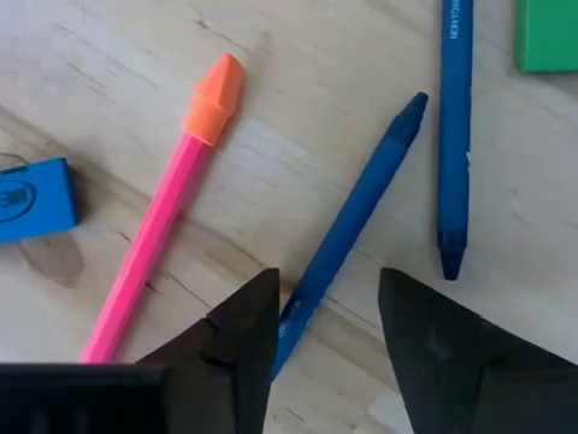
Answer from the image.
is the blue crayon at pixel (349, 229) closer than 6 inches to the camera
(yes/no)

yes

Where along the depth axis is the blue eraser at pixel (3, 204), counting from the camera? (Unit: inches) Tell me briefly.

Around 4.1 inches.

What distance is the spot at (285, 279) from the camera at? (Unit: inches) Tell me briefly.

Somewhere near 4.0 inches.

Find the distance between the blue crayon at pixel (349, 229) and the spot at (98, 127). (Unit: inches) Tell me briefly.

Roughly 2.8 inches in a straight line.

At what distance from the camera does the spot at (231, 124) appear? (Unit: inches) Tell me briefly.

The camera is 4.0 inches from the spot at (231, 124).

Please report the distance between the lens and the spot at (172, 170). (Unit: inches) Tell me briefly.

It's roughly 3.9 inches from the lens.

